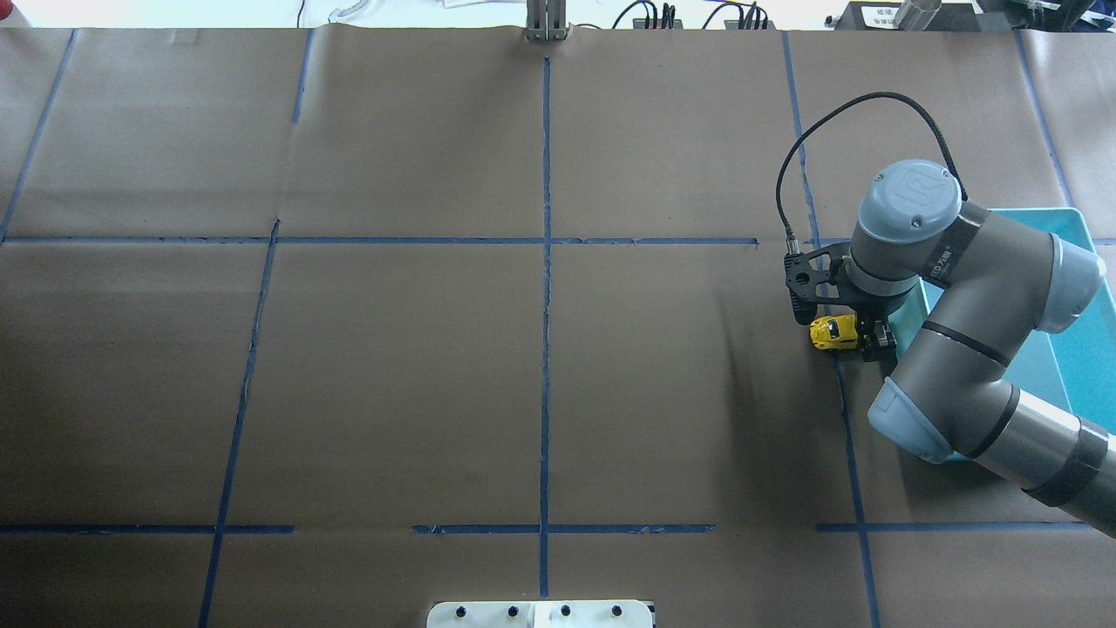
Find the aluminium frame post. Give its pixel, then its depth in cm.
(546, 19), 99.3 cm
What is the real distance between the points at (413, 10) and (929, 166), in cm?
101.0
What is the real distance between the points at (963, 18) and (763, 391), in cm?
84.0
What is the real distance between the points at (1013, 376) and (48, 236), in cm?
138.0
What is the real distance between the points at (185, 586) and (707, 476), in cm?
65.2
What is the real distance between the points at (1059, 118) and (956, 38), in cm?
20.9
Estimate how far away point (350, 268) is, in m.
0.884
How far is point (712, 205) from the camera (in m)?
0.925
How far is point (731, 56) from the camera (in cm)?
102.1
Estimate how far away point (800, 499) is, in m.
0.770
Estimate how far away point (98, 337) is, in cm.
83.9
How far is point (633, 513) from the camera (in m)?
0.764
